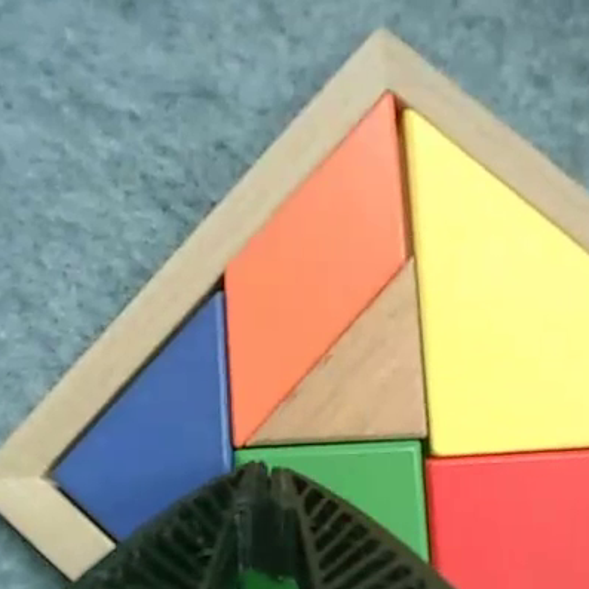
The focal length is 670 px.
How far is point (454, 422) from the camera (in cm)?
12.6
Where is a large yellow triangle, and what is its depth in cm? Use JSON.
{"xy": [533, 325], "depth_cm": 12.7}
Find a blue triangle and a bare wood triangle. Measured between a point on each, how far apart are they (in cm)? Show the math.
Blue triangle: pixel (155, 439), depth ≈ 12.8 cm
Bare wood triangle: pixel (364, 386), depth ≈ 12.7 cm
Gap across the image ≈ 4.1 cm
Depth gap = 12.8 - 12.7 = 0.1 cm
Distance = √(gap across the image² + depth gap²) = √(4.1² + 0.1²) = 4.1 cm
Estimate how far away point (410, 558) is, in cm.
9.7
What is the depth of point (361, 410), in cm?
12.6
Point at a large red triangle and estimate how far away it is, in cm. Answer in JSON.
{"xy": [577, 534], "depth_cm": 12.3}
